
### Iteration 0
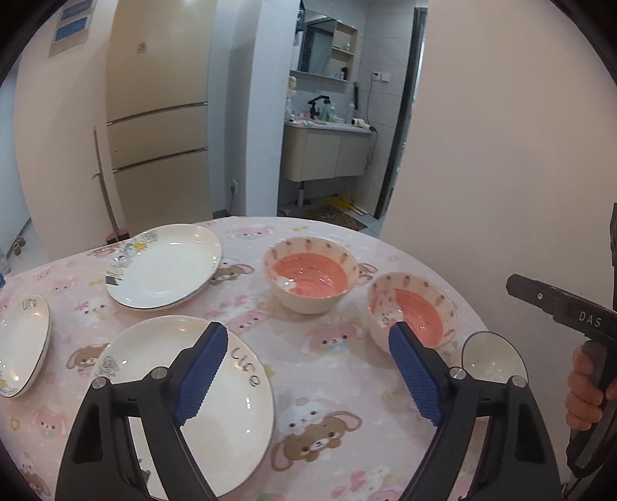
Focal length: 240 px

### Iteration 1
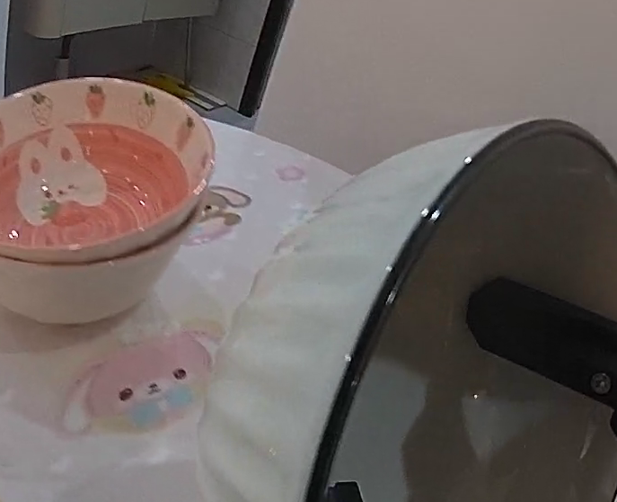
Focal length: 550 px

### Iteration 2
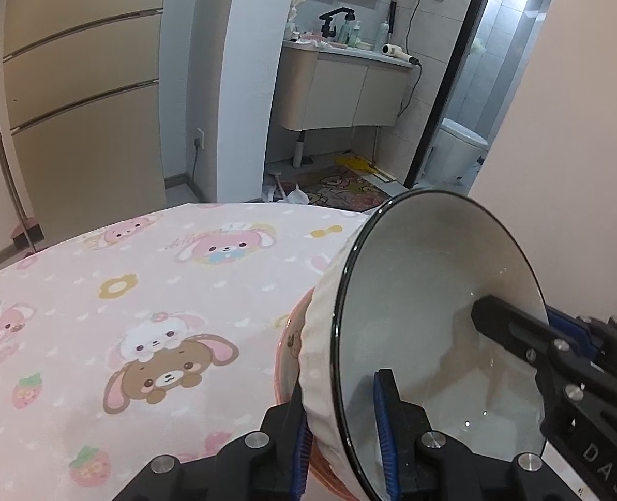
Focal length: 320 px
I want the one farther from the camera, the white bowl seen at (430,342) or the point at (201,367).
point at (201,367)
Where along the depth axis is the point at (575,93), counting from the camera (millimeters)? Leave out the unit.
264
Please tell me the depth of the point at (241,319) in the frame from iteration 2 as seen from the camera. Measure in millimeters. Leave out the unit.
222
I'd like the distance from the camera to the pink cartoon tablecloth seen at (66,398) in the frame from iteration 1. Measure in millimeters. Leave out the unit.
212
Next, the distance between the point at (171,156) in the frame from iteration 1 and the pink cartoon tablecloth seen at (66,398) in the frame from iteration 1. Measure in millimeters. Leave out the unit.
127
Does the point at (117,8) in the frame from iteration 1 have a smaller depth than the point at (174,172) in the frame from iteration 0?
nope
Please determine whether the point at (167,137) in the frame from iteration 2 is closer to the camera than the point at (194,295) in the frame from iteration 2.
nope
